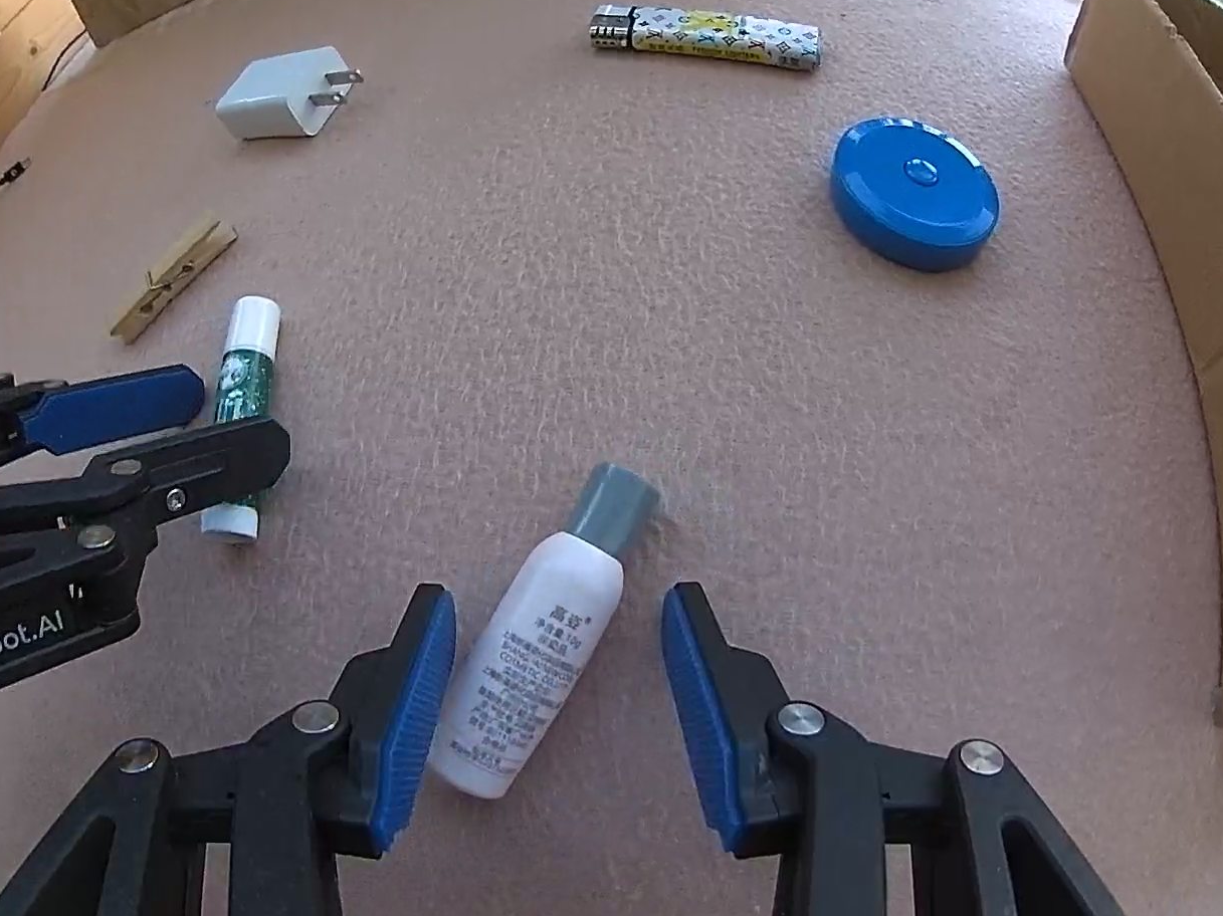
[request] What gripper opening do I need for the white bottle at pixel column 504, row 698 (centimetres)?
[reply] Something like 2.0 cm.
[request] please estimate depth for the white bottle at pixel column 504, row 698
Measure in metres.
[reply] 0.109 m from the camera.
